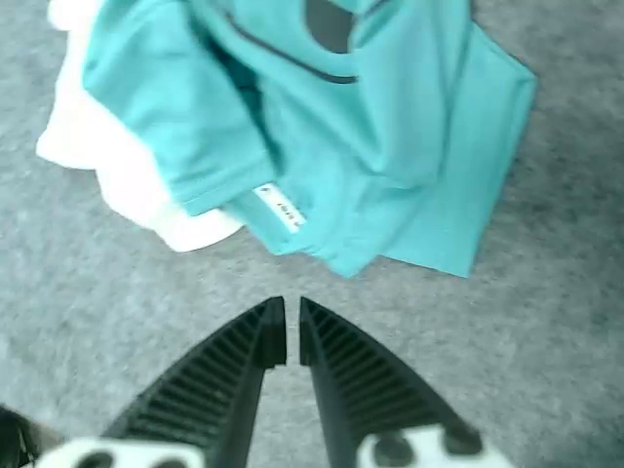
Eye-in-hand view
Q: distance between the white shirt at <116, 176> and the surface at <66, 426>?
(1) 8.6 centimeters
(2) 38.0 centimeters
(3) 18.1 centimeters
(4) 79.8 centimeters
(3)

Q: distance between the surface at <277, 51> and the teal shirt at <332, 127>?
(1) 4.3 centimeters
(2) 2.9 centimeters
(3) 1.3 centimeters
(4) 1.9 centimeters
(1)

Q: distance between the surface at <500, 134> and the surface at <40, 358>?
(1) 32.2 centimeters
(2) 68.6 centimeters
(1)

